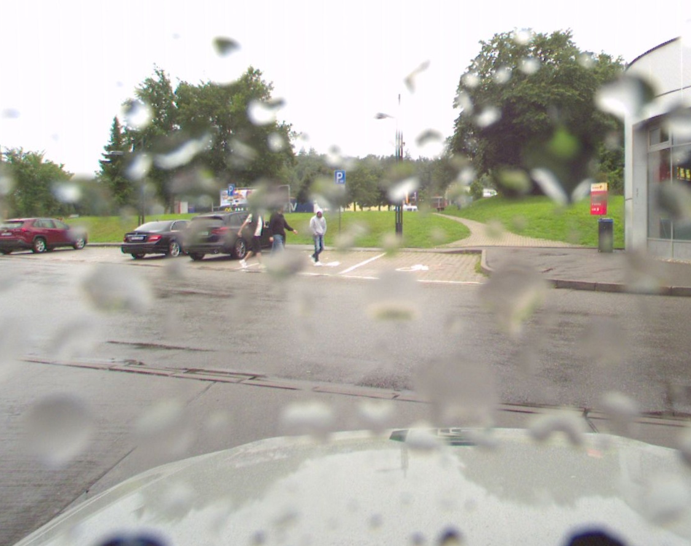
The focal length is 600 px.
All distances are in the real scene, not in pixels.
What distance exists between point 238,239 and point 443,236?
8.46m

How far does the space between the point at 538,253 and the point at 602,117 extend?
88.3ft

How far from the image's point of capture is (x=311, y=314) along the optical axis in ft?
29.8

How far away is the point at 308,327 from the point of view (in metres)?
8.10

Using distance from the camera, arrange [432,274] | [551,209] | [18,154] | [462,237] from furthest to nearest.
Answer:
[18,154] > [551,209] > [462,237] > [432,274]

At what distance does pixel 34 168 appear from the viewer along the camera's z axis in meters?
76.7

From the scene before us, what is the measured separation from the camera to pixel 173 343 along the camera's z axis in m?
7.38

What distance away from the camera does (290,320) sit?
864cm

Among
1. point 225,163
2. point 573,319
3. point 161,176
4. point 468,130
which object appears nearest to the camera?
point 573,319

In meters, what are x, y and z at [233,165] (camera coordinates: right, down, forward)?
(-9.26, -9.12, 51.84)

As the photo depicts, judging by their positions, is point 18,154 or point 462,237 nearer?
point 462,237

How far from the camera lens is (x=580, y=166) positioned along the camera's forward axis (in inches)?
1515

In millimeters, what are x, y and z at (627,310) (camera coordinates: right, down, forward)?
(4139, 562, 8341)

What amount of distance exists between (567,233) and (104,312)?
790 inches

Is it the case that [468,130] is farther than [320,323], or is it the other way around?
[468,130]

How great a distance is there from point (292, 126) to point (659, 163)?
43.4m

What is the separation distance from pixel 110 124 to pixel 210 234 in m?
34.1

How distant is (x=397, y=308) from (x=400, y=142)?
14.8 m

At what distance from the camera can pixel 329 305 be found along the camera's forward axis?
32.4ft

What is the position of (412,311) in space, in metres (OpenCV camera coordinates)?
(1.02, 0.55, 8.81)

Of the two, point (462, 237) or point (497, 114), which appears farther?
point (497, 114)

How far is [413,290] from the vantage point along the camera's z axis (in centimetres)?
1133

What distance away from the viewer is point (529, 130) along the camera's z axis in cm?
4152
